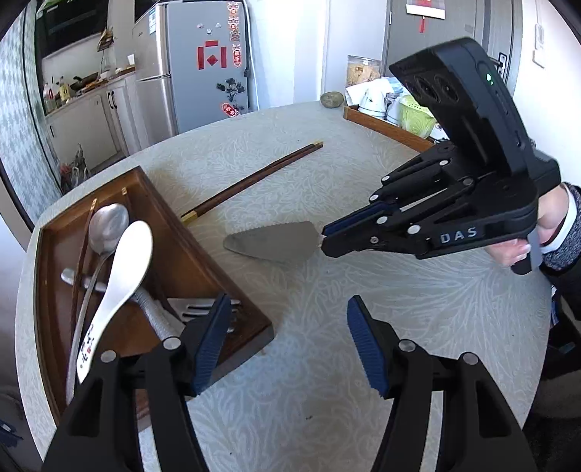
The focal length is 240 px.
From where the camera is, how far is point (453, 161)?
12.4cm

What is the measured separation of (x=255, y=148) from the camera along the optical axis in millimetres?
337

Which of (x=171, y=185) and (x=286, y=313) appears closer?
(x=286, y=313)

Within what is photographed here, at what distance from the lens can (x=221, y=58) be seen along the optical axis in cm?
71.2

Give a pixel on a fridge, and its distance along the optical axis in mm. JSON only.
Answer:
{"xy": [200, 62], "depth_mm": 661}

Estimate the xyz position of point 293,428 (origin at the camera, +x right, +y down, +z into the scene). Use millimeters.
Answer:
(2, 111, 102)

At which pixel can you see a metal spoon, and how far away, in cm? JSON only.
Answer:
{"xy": [106, 226], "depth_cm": 17.5}

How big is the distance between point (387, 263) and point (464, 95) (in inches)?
5.85

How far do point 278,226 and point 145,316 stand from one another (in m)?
0.138

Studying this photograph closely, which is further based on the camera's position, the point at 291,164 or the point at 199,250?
the point at 291,164

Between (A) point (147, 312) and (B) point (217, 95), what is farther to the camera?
(B) point (217, 95)

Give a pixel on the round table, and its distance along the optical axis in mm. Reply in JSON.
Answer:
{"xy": [329, 367], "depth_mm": 130}

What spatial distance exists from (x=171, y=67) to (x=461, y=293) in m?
0.975

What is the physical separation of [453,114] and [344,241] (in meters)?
0.109

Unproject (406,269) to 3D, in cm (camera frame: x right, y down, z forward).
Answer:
(10.0, 2.9, 18.5)

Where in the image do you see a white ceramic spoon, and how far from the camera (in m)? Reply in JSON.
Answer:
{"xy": [120, 280], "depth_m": 0.131}

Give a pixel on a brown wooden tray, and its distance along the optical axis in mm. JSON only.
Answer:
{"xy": [192, 249], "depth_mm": 161}

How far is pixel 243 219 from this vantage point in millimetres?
225

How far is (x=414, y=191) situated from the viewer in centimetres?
14.7

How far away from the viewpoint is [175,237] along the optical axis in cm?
18.3

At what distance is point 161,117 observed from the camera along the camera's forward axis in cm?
75.1

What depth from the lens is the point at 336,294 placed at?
16.8 centimetres
